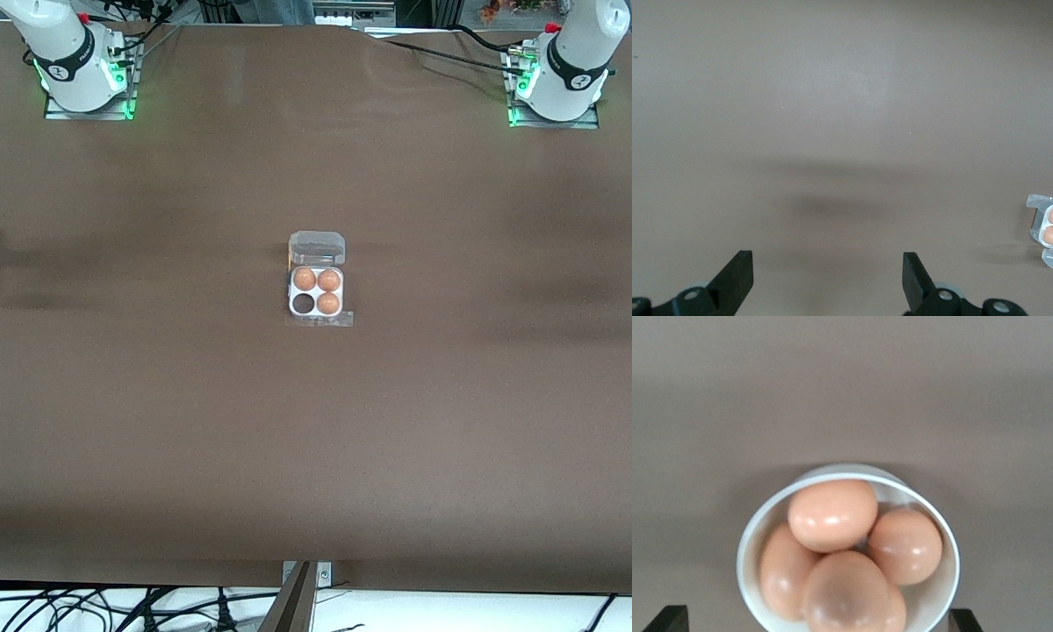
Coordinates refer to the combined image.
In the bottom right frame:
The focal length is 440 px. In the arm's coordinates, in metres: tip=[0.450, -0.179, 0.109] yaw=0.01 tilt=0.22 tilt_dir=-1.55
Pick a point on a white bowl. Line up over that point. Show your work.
White bowl: pixel (924, 607)
Where the gripper would land: (828, 531)
Error right in the image ≈ 0.052 m
Error up in the image ≈ -0.055 m
Image right, in the arm's axes = (cos(yaw), sin(yaw)) = (cos(0.01), sin(0.01)) = (1.000, 0.010)
Image up, in the arm's axes = (-sin(yaw), cos(yaw)) = (-0.010, 1.000)
Move = error right × image right + error up × image up = 0.052 × (1.000, 0.010) + (-0.055) × (-0.010, 1.000) = (0.053, -0.054) m
New position = tip + move = (0.450, -0.179) + (0.053, -0.054) = (0.503, -0.233) m
Length of the move = √(0.053² + (-0.054)²) = 0.076 m
Lined up before moving (within 0.02 m)? 0.076 ≥ 0.02, so no
